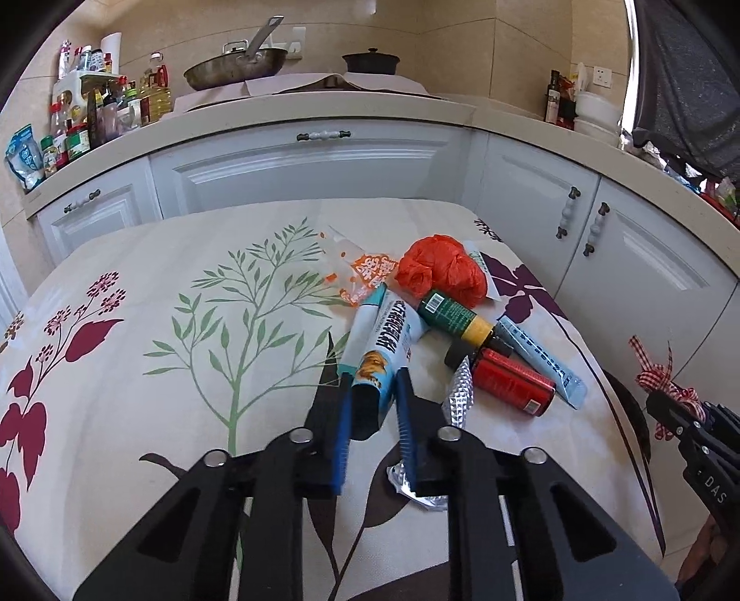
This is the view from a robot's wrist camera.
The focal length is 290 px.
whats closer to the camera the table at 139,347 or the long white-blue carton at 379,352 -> long white-blue carton
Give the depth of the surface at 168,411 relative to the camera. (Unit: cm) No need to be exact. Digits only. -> 13
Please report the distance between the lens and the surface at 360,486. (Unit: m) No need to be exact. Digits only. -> 0.12
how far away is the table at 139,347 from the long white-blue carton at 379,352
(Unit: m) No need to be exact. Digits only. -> 0.20
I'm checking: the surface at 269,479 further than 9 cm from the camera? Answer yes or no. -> no
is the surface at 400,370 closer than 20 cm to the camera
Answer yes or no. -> yes
